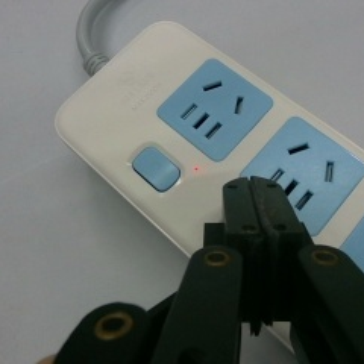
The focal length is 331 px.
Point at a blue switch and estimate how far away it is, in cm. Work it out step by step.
Position in the image: (157, 167)
Edges: (145, 180), (167, 157)
Span in the image = sqrt((167 - 145)^2 + (180 - 157)^2) = 32 px
Physical span ≈ 1.2 cm
Distance = focal length * physical span / span in the image = 331 * 1.2 / 32 = 12.4 cm
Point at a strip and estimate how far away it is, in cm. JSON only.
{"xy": [122, 97], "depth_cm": 13.2}
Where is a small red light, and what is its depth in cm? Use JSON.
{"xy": [196, 167], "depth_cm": 12.0}
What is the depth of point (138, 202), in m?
0.12
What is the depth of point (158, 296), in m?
0.14
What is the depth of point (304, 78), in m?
0.16
